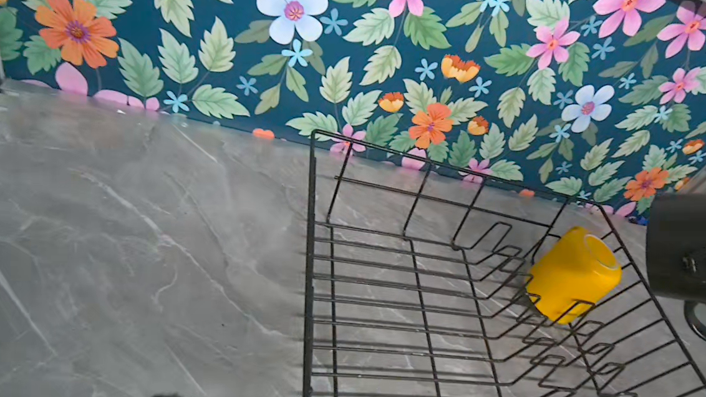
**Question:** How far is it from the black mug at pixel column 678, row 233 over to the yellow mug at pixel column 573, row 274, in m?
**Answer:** 0.214 metres

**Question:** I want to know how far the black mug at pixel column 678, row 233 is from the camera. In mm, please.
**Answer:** 314 millimetres

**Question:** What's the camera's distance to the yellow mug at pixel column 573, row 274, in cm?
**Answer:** 51.6 centimetres

